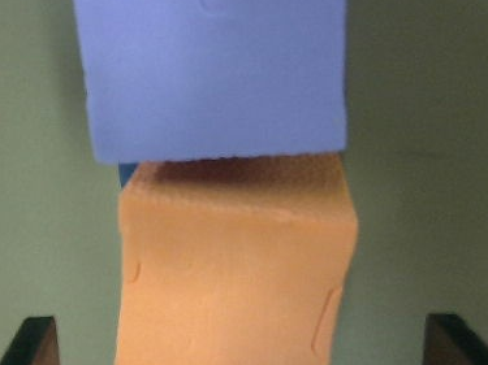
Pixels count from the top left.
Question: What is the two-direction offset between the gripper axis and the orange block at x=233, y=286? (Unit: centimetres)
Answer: 0.2 left, 1.1 up

